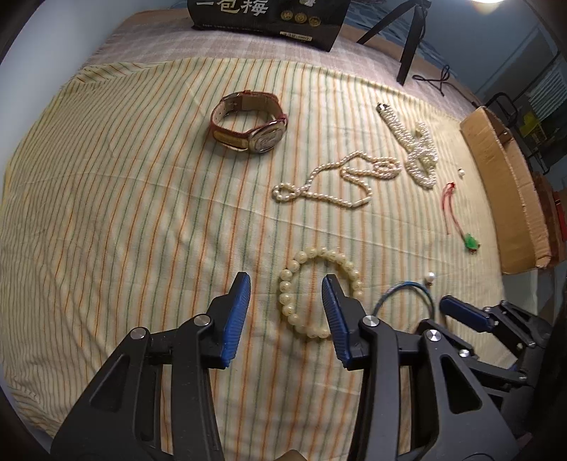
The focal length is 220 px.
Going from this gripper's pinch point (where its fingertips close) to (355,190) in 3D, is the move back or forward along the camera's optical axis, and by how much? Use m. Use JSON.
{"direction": "forward", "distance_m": 0.039}

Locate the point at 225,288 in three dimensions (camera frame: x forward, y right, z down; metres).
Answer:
(0.130, -0.037, 0.040)

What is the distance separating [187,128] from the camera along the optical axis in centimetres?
15.8

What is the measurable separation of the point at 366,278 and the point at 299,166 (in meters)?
0.10

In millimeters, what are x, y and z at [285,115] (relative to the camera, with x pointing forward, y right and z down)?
(156, 1, -84)

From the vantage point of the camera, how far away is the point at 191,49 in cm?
19.7

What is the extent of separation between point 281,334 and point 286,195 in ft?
0.31

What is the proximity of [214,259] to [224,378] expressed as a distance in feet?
0.26

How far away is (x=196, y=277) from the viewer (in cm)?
12.8

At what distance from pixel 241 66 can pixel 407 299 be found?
283mm

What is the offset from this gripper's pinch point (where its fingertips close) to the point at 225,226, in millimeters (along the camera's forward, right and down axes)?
(10, -38, -33)

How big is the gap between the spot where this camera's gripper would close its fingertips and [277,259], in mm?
17

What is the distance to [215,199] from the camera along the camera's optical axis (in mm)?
145

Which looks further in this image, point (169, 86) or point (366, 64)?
point (366, 64)

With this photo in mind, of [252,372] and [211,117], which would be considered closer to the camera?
[252,372]

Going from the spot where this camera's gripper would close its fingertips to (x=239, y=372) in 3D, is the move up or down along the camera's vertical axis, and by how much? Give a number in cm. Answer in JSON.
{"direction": "down", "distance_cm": 6.0}

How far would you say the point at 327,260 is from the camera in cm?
14.7

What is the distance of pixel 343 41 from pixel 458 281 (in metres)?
0.41

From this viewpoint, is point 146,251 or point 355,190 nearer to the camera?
point 146,251

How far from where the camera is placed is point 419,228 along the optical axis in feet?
0.56

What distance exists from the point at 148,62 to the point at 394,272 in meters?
0.35

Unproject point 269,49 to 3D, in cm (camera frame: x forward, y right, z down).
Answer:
(22.0, -1.9, -22.9)

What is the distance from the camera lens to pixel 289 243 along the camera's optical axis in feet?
0.48

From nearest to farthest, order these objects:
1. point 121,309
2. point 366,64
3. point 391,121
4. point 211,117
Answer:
point 121,309 < point 211,117 < point 391,121 < point 366,64

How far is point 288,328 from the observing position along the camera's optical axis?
0.13m

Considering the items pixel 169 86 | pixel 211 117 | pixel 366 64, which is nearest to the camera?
pixel 211 117

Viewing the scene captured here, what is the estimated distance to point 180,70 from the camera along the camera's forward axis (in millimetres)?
176
